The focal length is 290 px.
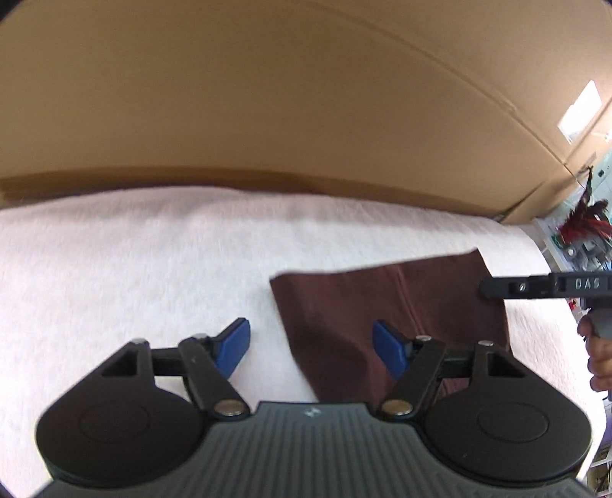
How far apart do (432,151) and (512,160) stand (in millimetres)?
127

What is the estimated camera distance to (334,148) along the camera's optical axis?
0.21 metres

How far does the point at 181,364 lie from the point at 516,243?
18.64 inches

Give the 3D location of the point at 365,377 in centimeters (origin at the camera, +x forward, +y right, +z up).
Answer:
(15.7, 3.0, -7.0)

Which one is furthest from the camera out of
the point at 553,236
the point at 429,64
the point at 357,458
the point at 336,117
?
the point at 553,236

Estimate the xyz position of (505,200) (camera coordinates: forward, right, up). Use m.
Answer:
(0.353, 0.284, 0.087)

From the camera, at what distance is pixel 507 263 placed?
32.6 centimetres

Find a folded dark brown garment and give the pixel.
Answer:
(386, 318)

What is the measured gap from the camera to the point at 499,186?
0.31 meters

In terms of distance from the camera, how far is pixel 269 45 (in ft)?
0.41

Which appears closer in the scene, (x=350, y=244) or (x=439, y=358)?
(x=439, y=358)

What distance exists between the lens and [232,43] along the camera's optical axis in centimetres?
11.7

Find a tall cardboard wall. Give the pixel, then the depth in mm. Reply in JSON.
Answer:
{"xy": [267, 96], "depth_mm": 159}

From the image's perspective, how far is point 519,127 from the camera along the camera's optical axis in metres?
0.21

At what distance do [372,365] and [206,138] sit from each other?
185 millimetres

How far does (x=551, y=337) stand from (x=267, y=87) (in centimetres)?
42.8

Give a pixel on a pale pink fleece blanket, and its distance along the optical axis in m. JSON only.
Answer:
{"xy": [152, 260], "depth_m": 0.162}

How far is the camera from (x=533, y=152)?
251 mm

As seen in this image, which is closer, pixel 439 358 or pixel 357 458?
pixel 357 458

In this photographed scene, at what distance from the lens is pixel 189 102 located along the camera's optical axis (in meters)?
0.15
